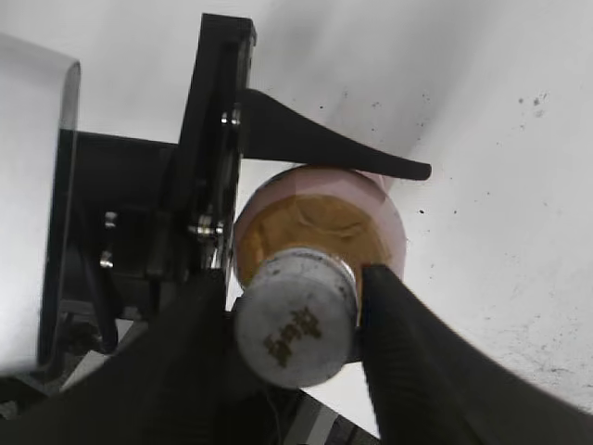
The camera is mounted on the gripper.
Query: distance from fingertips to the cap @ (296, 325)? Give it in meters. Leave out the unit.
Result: 0.015
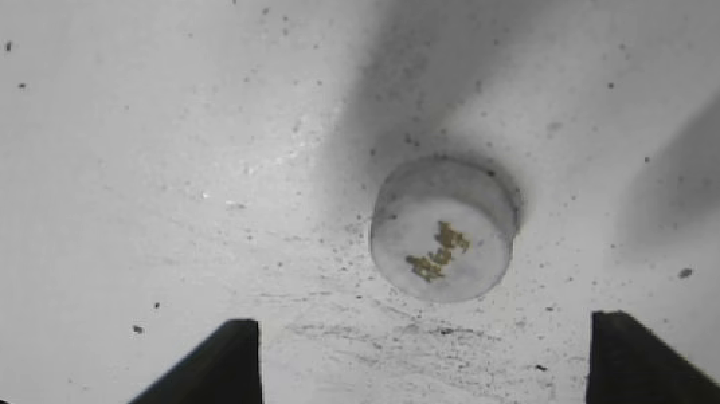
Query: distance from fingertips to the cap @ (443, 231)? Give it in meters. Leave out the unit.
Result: 0.026
